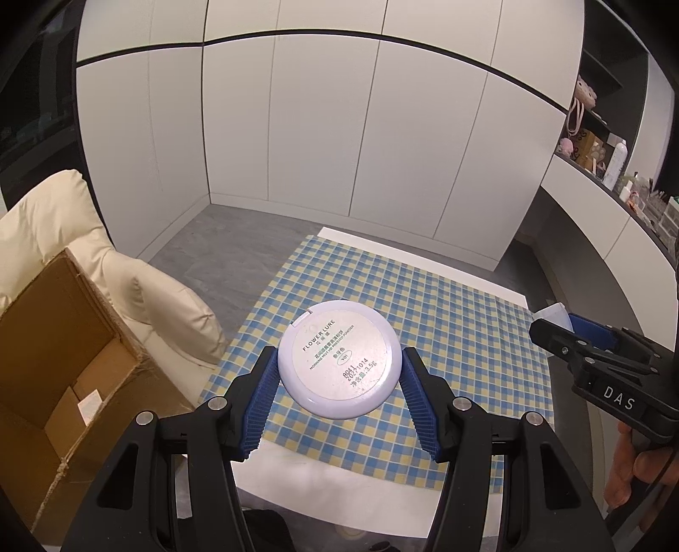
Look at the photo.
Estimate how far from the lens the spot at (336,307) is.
Approx. 12.1 centimetres
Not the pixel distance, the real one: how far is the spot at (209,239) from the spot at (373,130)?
Approx. 97.3 centimetres
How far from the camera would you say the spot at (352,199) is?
Approx. 128.0 centimetres
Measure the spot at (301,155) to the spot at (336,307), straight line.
Approx. 124.4 centimetres
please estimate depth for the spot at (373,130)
Approx. 100.3 centimetres
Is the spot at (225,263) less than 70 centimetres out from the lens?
No
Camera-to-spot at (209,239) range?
Approx. 123.3 centimetres
